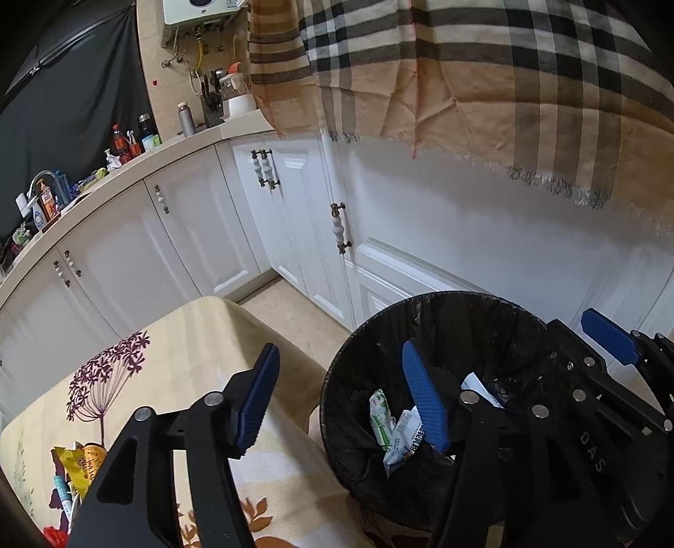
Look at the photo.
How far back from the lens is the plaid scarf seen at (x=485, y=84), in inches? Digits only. 6.0
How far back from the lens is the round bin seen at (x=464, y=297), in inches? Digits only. 12.0
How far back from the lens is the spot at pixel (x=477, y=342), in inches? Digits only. 12.4
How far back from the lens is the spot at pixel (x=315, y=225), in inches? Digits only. 25.7
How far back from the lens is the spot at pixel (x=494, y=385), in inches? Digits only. 12.0
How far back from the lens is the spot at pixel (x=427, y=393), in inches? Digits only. 3.3
